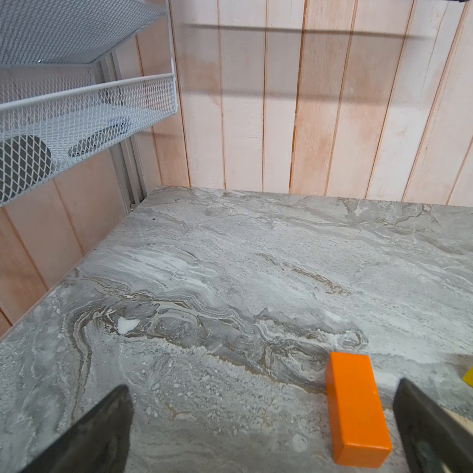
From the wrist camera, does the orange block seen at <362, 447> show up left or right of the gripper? Right.
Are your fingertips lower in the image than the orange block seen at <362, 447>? No.
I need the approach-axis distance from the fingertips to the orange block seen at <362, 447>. Approx. 2.5 centimetres.
